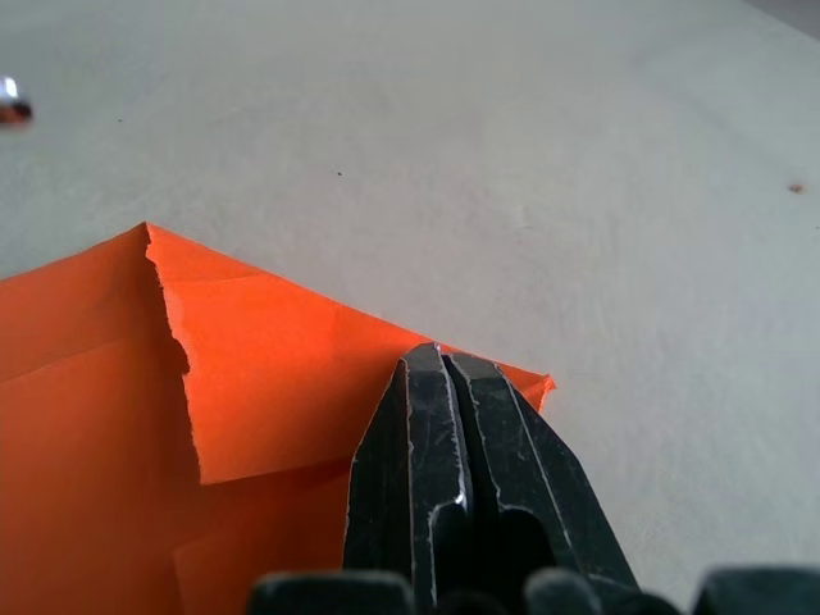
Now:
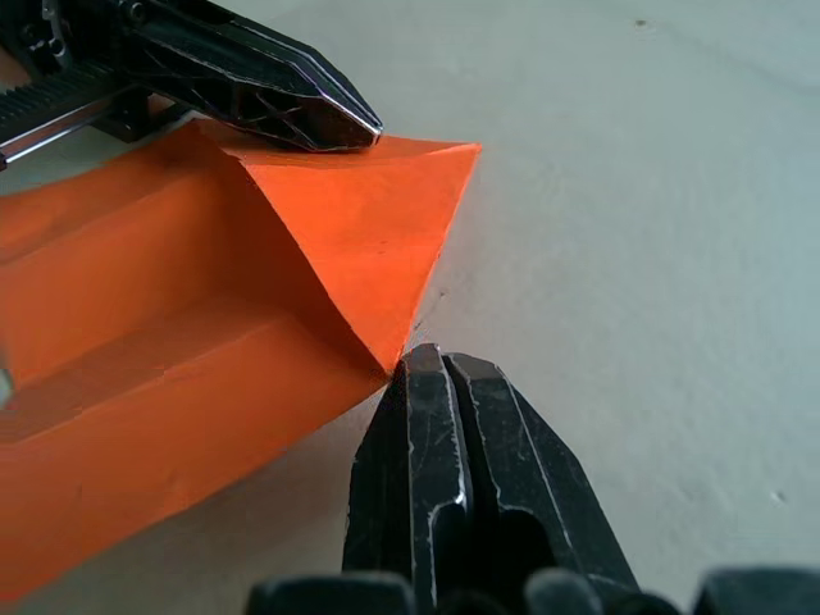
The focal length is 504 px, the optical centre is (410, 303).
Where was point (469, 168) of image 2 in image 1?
hidden
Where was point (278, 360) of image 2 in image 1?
out of view
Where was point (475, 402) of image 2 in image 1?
on the gripper
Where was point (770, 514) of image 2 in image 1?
out of view
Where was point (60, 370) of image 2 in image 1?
out of view
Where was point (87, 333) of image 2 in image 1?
out of view
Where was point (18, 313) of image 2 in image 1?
out of view
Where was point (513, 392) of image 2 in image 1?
on the gripper
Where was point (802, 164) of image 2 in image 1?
out of view
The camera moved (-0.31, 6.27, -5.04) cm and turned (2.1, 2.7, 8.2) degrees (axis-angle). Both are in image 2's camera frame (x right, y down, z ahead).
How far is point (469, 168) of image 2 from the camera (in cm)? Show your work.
Same point in image 1: hidden, so can't triangulate
Estimated depth: about 14.5 cm
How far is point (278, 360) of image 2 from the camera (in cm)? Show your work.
Same point in image 1: out of view, so can't triangulate
Estimated depth: about 10.4 cm
